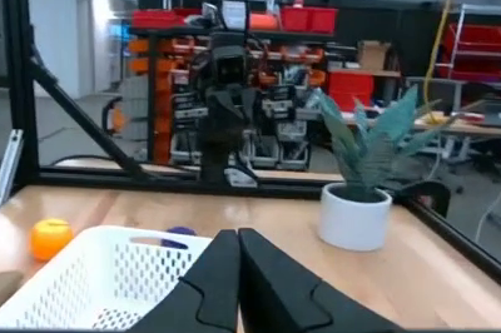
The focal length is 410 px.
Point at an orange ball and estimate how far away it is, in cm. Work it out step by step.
Pixel: (50, 234)
Endpoints: (32, 253), (65, 221)
Apparent size = sqrt((65 - 32)^2 + (253 - 221)^2) = 46 px
True size ≈ 5.6 cm
Distance = focal length * true size / apparent size = 410 * 5.6 / 46 = 49.9 cm
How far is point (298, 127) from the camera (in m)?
2.274
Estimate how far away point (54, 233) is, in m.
0.504
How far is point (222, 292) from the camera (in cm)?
6.8
